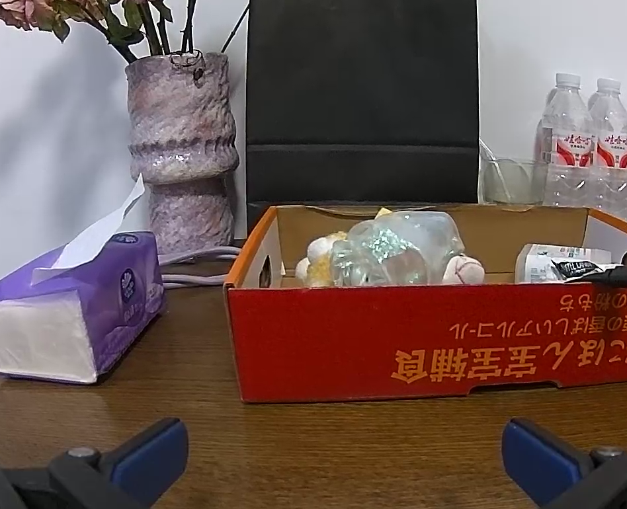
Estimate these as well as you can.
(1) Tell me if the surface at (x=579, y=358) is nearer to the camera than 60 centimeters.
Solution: yes
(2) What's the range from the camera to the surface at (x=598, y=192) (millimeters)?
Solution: I'd estimate 560 millimeters.
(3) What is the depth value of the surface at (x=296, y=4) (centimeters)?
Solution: 49.5 centimeters.
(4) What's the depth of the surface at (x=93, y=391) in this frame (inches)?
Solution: I'd say 11.4 inches.
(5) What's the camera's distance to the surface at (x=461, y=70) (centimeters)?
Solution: 48.1 centimeters, roughly.
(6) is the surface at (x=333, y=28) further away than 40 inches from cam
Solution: no
